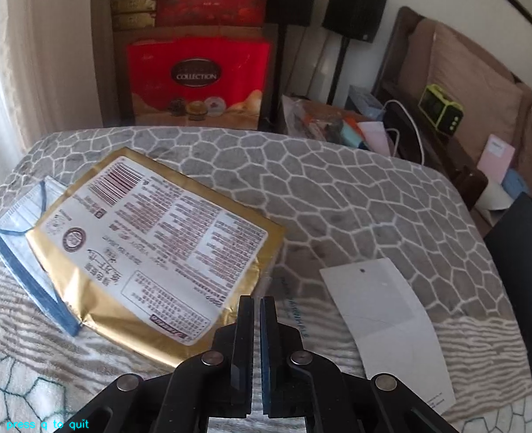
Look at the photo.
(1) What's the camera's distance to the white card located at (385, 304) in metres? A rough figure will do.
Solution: 0.18
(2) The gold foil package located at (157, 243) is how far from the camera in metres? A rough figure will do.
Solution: 0.14
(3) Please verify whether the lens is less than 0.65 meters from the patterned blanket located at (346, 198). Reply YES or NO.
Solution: YES
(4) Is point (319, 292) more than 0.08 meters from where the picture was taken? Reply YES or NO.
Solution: YES
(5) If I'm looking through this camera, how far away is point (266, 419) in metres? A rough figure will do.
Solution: 0.12
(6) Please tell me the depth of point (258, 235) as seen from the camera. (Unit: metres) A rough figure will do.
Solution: 0.15
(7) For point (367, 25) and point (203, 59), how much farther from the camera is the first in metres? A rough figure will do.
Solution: 0.17
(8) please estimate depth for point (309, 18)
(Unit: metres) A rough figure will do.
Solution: 0.63
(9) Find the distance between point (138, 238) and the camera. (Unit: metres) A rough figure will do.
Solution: 0.13
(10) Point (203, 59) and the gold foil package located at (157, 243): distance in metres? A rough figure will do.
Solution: 0.55
